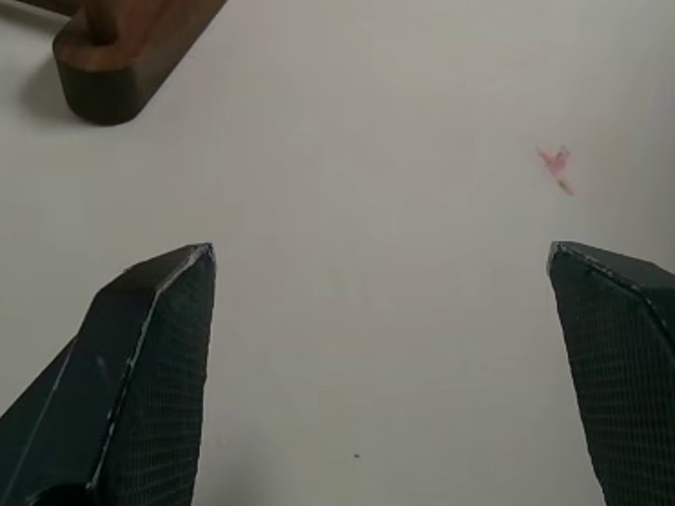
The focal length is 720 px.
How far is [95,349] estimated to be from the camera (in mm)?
71

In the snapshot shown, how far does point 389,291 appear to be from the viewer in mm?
170

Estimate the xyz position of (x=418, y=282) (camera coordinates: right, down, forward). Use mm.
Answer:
(19, 7, 172)

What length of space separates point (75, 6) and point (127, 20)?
0.081 ft

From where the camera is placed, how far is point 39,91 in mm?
197

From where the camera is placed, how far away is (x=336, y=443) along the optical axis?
0.15m

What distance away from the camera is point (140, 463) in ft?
0.23

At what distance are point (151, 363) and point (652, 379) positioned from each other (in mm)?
52

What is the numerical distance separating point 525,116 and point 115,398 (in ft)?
0.55

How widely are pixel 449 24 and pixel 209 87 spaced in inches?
3.23

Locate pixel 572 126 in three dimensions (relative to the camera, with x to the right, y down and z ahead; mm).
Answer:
(68, -37, 206)

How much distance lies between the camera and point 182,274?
88 mm

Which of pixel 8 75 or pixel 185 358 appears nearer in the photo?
pixel 185 358

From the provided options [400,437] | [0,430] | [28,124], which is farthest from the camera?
[28,124]

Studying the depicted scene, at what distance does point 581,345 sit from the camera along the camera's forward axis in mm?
97

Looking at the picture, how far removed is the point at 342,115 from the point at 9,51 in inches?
3.95

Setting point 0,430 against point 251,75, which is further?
point 251,75

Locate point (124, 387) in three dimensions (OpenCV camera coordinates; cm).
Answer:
(-2.0, 1.2, 6.7)

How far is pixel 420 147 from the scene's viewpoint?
19.7 centimetres

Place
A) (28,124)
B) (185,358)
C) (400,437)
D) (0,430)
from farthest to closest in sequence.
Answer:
1. (28,124)
2. (400,437)
3. (185,358)
4. (0,430)

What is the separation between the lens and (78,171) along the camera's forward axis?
18.3cm

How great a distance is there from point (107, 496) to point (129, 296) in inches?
0.91

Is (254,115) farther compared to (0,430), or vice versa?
(254,115)
